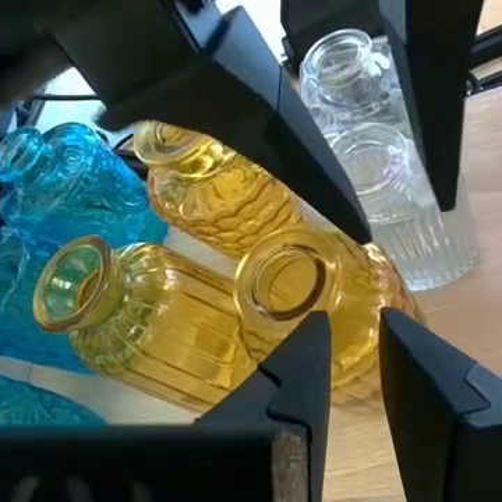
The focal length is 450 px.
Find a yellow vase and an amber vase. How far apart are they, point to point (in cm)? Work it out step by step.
Yellow vase: at (138, 301), depth ≈ 16.4 cm
Amber vase: at (306, 272), depth ≈ 14.5 cm
Offset in the image plane ≈ 6.2 cm
Depth offset = 16.4 - 14.5 = 1.9 cm
Straight-line distance = √(offset in the image plane² + depth offset²) = √(6.2² + 1.9²) = 6.5 cm
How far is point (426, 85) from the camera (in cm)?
10.2
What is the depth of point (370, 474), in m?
0.20
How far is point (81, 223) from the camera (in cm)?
24.9
